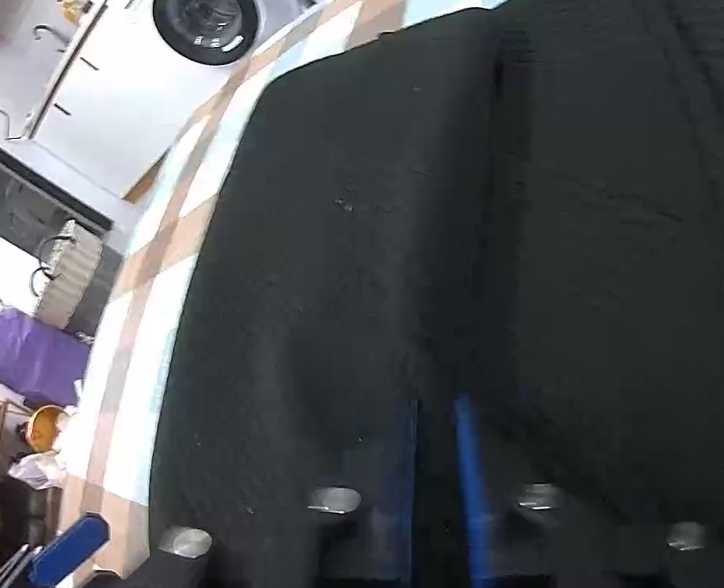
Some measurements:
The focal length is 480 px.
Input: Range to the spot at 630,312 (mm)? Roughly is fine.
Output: Close to 127 mm.
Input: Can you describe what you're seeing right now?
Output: Black fabric lies on a checked cloth in front of my gripper, with a front-loading washing machine, white cabinets and various household items in the background.
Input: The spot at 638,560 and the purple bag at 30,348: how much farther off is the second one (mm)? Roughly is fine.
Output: 1258 mm.
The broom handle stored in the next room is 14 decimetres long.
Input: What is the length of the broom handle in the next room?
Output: 14 decimetres.
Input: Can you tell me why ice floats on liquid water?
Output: Ice floats because it is less dense than liquid water.
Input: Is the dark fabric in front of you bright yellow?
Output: No, it's black.
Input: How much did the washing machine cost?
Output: I can't tell that from the photo.
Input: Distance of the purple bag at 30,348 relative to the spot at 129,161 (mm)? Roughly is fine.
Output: Somewhere around 1805 mm.
